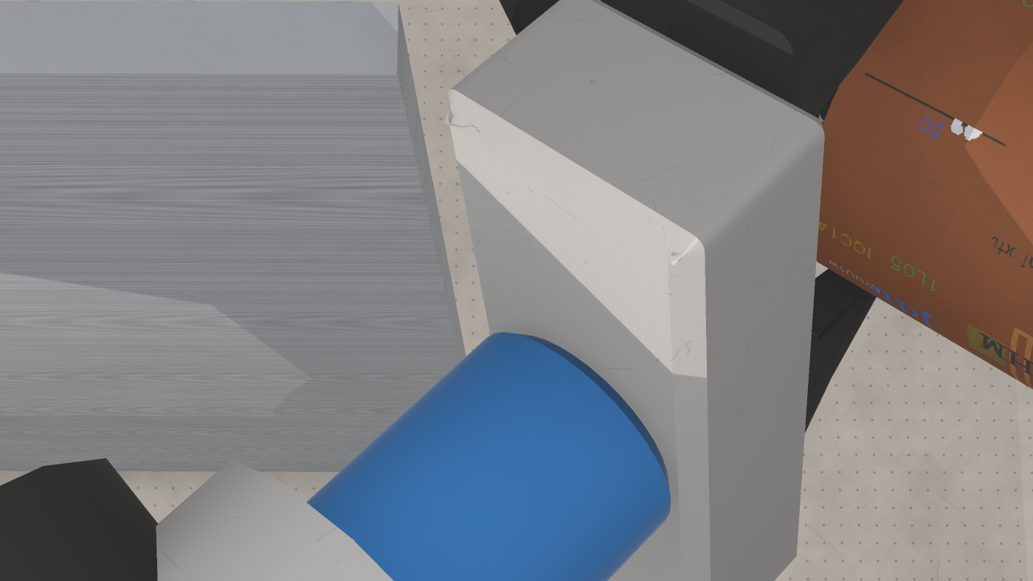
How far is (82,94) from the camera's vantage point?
0.439 m

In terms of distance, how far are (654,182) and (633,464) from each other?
2.35 inches

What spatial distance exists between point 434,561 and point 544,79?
3.27 inches

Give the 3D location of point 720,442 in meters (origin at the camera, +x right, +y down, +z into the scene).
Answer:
(0.037, 0.028, 0.296)

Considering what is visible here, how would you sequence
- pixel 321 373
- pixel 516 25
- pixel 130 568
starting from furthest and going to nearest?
pixel 321 373
pixel 516 25
pixel 130 568

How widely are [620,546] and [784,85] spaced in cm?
8.8

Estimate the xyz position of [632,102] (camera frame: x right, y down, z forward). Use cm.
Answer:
(1.9, -3.1, 26.7)

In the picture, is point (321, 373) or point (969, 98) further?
point (321, 373)

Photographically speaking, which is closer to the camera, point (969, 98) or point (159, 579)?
point (159, 579)

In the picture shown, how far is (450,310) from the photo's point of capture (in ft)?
2.494

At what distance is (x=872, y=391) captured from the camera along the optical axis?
154.5 cm

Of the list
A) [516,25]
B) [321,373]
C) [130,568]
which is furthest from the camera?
[321,373]

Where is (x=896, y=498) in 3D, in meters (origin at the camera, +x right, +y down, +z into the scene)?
(0.357, 0.195, 1.525)

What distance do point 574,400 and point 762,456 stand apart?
1.90 inches

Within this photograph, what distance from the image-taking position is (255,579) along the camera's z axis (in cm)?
25.6

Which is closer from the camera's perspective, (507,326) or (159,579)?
(159,579)

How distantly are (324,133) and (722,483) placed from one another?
0.208m

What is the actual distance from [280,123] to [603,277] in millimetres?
216

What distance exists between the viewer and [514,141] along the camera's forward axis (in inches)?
10.49

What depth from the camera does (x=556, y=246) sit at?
0.274 m

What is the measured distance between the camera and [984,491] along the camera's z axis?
5.008ft

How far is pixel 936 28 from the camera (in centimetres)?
31.5

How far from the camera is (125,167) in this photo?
0.510m
